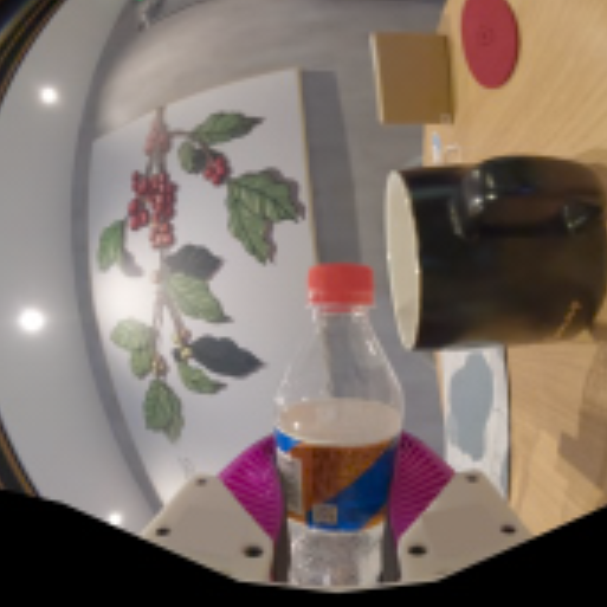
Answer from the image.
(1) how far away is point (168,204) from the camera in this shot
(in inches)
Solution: It's about 49.8 in away.
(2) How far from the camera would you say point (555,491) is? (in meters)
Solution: Roughly 0.110 m from the viewpoint.
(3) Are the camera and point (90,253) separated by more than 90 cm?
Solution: yes
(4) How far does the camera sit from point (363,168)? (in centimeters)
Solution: Its depth is about 116.0 cm.
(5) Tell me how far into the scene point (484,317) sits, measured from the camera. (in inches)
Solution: That's 4.0 in.
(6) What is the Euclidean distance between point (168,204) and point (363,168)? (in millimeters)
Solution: ~865 mm
